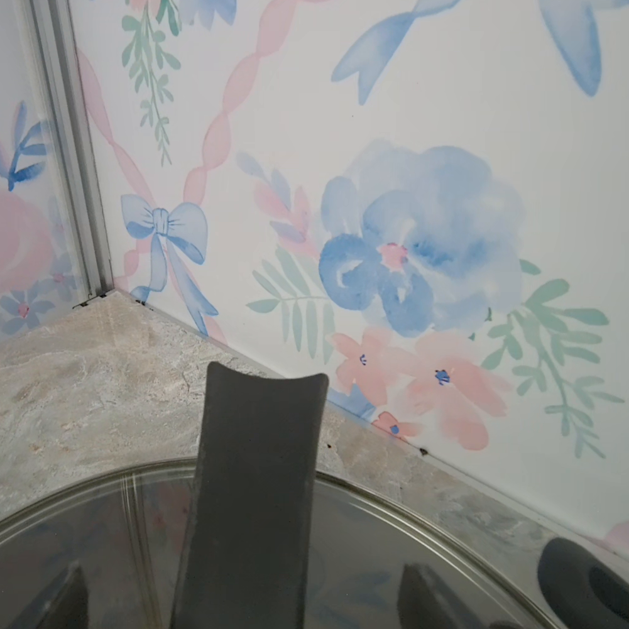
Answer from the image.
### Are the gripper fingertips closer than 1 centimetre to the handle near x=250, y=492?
no

